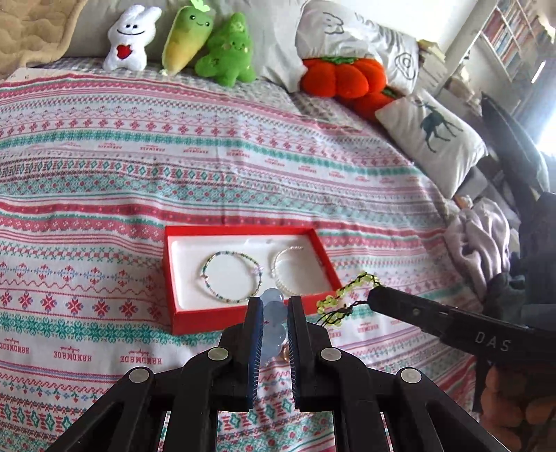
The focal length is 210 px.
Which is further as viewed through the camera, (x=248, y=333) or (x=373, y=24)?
(x=373, y=24)

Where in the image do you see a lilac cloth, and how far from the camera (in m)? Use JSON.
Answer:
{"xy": [479, 240], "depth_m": 0.439}

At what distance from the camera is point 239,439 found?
174mm

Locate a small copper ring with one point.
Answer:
(284, 353)

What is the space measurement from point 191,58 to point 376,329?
69.7cm

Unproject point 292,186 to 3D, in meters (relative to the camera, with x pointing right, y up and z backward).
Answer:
(0.024, 0.081, -0.437)

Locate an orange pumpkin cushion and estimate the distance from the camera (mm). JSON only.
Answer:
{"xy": [343, 77], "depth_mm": 688}

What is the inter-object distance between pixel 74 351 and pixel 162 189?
22.2 cm

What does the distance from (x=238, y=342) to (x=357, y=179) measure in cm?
49.6

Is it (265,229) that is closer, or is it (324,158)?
(265,229)

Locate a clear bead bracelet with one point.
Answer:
(289, 269)

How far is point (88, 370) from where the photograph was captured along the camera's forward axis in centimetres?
15.5

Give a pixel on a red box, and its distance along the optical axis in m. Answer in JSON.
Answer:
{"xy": [208, 319], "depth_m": 0.212}

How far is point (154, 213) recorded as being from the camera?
11.05 inches

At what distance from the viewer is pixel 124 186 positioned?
271 mm

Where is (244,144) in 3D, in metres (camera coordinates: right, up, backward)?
(-0.058, 0.153, -0.420)

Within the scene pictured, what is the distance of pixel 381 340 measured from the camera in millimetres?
315

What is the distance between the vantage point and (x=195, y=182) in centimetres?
33.2

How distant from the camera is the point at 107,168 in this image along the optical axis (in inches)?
10.66

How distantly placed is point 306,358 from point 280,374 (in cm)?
18.9

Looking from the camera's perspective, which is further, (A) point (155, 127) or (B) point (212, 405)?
(A) point (155, 127)

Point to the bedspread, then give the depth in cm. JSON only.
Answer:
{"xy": [104, 174], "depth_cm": 26.5}

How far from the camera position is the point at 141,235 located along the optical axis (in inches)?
10.27
